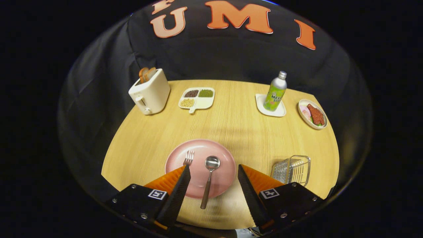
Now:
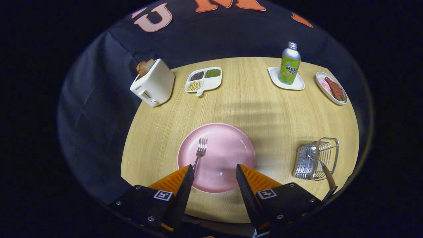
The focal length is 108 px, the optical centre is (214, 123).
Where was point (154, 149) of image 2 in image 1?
[141, 155]
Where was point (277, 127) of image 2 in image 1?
[256, 147]
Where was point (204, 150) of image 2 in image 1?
[190, 161]
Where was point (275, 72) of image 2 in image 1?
[261, 99]
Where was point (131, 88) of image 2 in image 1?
[130, 92]
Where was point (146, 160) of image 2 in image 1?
[131, 164]
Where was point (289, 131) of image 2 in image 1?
[267, 151]
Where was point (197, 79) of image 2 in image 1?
[191, 97]
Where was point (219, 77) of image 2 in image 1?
[211, 98]
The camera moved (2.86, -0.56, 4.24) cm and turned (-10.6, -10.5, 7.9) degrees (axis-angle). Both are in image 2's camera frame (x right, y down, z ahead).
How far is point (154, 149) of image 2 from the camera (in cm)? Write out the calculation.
Match in image 1: (141, 155)
Lens distortion: too large to triangulate
Depth: about 33.9 cm
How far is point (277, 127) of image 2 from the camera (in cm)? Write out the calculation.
Match in image 1: (256, 147)
Lens distortion: too large to triangulate
Depth: about 26.2 cm
